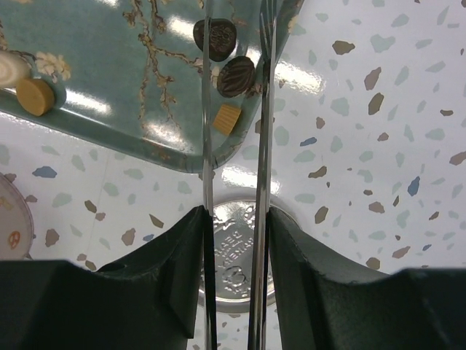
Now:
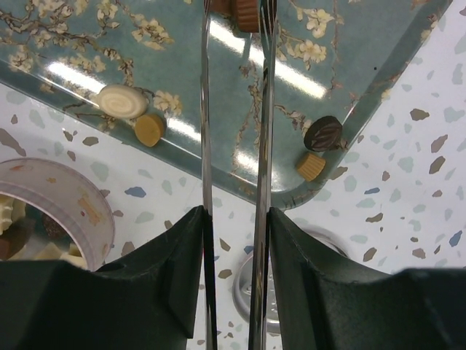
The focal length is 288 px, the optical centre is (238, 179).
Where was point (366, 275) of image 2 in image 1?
on the gripper
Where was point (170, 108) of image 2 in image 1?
[57, 71]
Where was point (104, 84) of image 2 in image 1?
out of view
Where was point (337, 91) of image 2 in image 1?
[241, 29]
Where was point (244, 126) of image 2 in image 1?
[144, 82]
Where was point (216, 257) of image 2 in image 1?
[150, 236]
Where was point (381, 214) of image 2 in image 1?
[324, 167]
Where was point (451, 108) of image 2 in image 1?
[377, 35]
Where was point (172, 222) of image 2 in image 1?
[93, 202]
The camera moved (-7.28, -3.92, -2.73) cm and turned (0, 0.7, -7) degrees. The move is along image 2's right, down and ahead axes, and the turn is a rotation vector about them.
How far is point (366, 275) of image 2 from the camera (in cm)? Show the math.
In image 1: it moves with the camera, so can't triangulate
Depth ~ 6.4 cm
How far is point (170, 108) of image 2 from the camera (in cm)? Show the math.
In image 1: (57, 71)
Lens distortion: small
With the camera's turn undone = (57, 71) rotated by (0, -0.7, 7) degrees = (67, 49)
Disparity in x = 67 - 170 = -103 px
Pixels from centre = 67 - 238 = -171 px
Depth = (focal length * move right - pixels from centre * move ahead) / disparity = (288 * (-7.28) - (-171) * (-2.73)) / (-103) = (-2096.64 - 466.83) / (-103) = -2563.47 / (-103) = 24.9 cm
